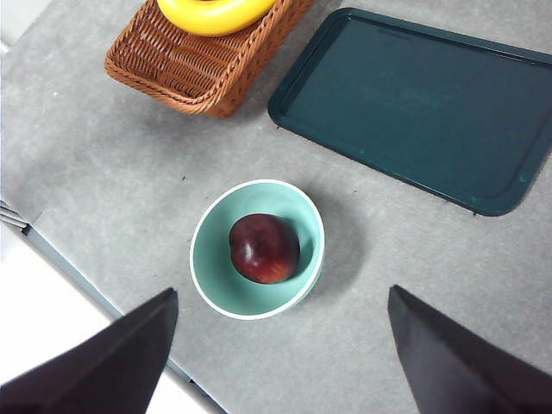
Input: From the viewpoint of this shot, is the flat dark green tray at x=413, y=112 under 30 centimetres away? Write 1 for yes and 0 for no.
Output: 0
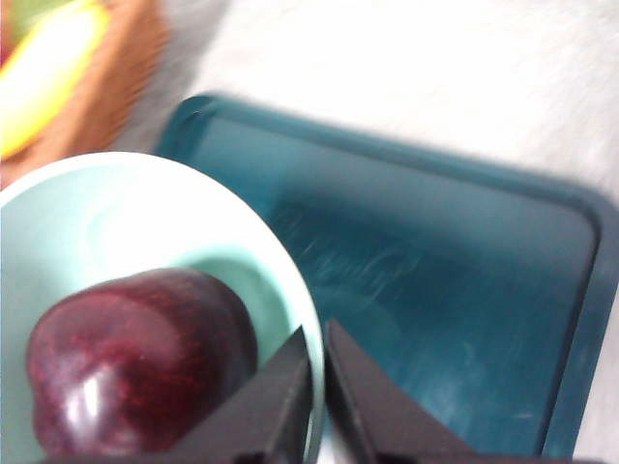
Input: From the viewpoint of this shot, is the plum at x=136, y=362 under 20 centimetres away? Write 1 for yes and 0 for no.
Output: 1
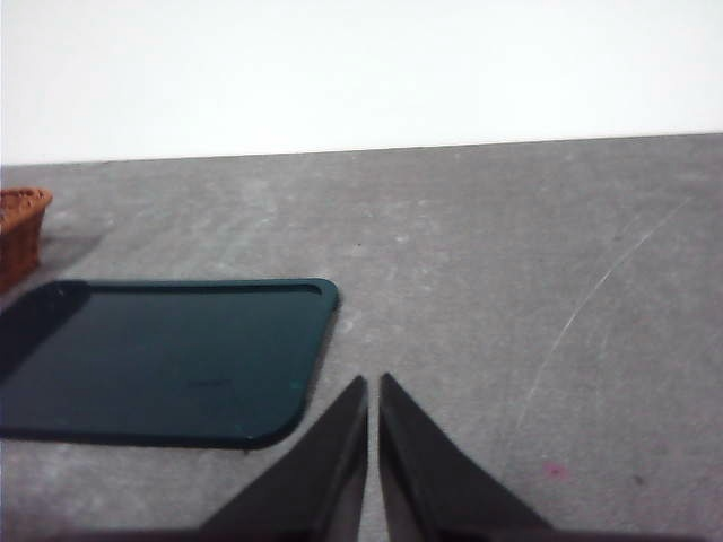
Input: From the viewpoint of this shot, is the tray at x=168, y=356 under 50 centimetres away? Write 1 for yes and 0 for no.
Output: 1
